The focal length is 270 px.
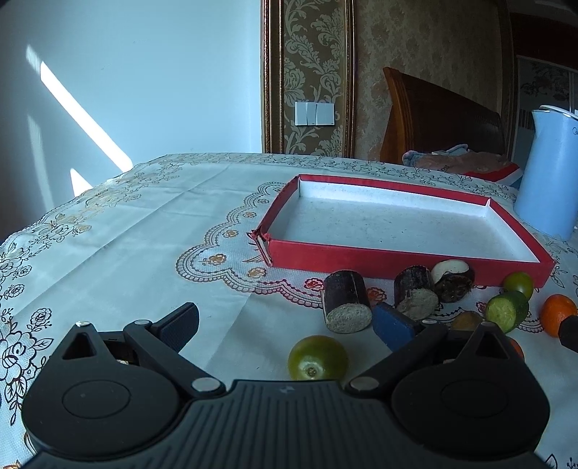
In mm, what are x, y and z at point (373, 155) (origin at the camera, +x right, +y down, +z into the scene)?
(430, -415, 1238)

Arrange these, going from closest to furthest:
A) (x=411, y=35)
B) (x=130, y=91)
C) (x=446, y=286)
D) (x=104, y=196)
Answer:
1. (x=446, y=286)
2. (x=104, y=196)
3. (x=130, y=91)
4. (x=411, y=35)

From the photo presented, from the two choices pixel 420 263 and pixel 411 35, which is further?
pixel 411 35

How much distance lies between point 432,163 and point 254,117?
2.521 feet

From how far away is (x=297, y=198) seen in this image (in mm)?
379

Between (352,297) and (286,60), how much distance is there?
914 mm

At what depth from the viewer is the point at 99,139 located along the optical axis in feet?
2.260

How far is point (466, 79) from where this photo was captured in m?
1.411

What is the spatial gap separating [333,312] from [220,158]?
583mm

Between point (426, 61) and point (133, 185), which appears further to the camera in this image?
point (426, 61)

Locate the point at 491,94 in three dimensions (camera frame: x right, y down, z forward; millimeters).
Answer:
(1897, -1345, 1670)

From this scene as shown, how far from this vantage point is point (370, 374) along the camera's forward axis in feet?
0.209

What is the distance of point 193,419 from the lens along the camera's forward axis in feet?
0.150

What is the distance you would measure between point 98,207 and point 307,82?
82.1cm

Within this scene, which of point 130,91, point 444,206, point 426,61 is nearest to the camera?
point 444,206

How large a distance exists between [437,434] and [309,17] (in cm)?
112.2

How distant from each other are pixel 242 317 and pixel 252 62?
88.4 centimetres

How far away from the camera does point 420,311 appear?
0.182m

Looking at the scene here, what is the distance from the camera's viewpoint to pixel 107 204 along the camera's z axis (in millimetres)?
399

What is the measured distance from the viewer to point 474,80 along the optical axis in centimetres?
146.3

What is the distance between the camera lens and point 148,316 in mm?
188

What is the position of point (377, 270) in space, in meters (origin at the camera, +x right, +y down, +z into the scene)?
(0.078, 0.026, 0.219)

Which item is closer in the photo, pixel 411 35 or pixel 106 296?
pixel 106 296
